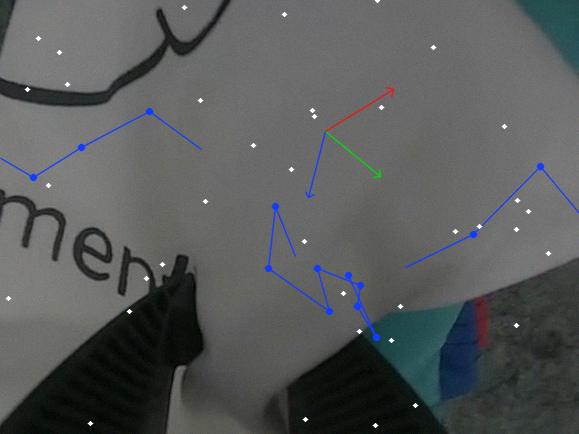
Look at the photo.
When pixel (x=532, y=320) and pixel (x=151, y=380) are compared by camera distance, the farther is pixel (x=532, y=320).
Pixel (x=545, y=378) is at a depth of 24.1 cm.
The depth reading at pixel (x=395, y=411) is 9.1 cm.
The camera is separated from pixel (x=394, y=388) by 9.6 cm.
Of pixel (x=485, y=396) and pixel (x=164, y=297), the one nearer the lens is pixel (x=164, y=297).
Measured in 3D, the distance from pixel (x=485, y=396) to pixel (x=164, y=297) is 17.2 cm.
